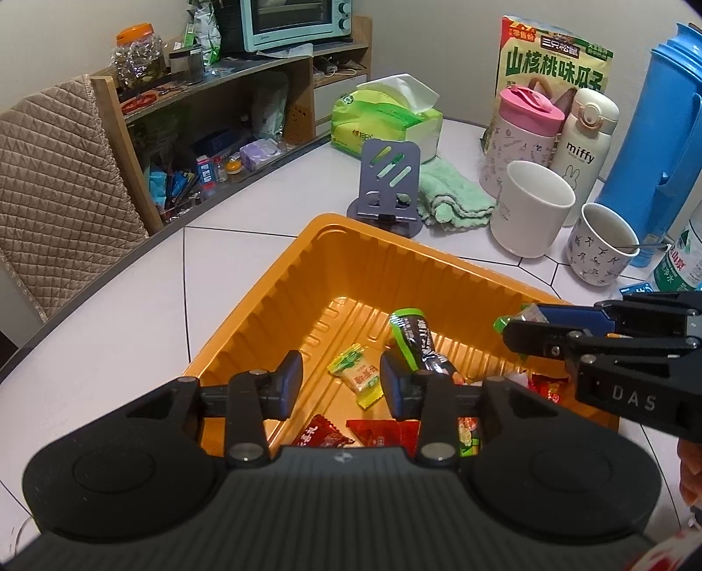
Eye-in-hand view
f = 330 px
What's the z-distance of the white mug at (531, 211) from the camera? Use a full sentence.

The camera sees the white mug at (531, 211) at a depth of 27.8 cm.

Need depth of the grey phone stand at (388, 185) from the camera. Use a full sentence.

Seen from the camera, the grey phone stand at (388, 185) lies at a depth of 31.3 cm.

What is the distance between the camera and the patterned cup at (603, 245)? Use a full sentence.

From the viewpoint of this photo, the patterned cup at (603, 245) is 25.6 cm away.

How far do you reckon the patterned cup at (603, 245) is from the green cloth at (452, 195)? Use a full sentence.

The patterned cup at (603, 245) and the green cloth at (452, 195) are 17.8 cm apart.

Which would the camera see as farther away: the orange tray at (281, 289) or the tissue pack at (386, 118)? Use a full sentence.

Ranking the orange tray at (281, 289) and the tissue pack at (386, 118) by depth, the farther comes out as the tissue pack.

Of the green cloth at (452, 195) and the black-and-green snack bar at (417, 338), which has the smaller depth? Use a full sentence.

Of the two, the green cloth at (452, 195) and the black-and-green snack bar at (417, 338), the one nearest the camera is the black-and-green snack bar.

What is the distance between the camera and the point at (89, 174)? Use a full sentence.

The distance from the camera to the point at (89, 174) is 63.2 cm.

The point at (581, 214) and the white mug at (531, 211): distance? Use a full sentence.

The Euclidean distance from the point at (581, 214) to the white mug at (531, 211) measures 7.7 cm.

